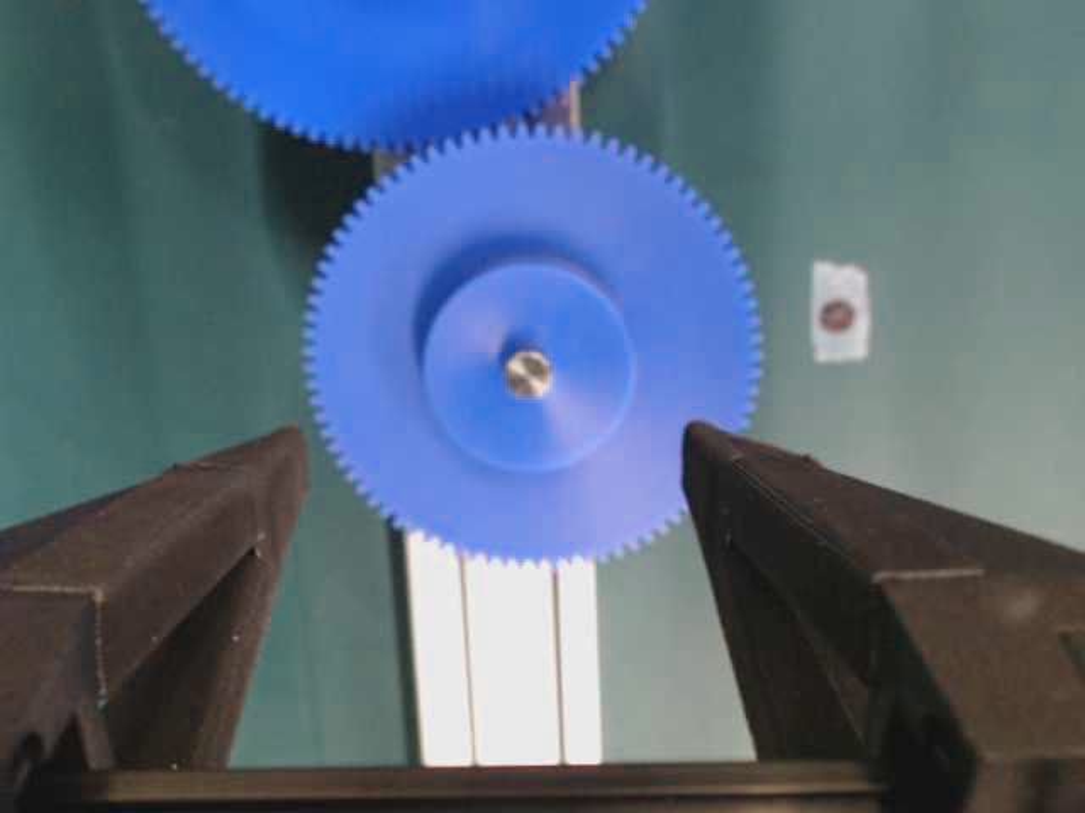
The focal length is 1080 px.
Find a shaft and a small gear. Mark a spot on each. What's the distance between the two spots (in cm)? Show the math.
Shaft: at (528, 371), depth ≈ 28.1 cm
Small gear: at (531, 271), depth ≈ 27.9 cm
Difference across the image ≈ 2.6 cm
Depth difference = 28.1 - 27.9 = 0.2 cm
Distance = √(difference across the image² + depth difference²) = √(2.6² + 0.2²) = 2.6 cm
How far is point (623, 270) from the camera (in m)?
0.287
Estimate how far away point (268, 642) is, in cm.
39.8
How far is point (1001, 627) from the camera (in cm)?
8.9
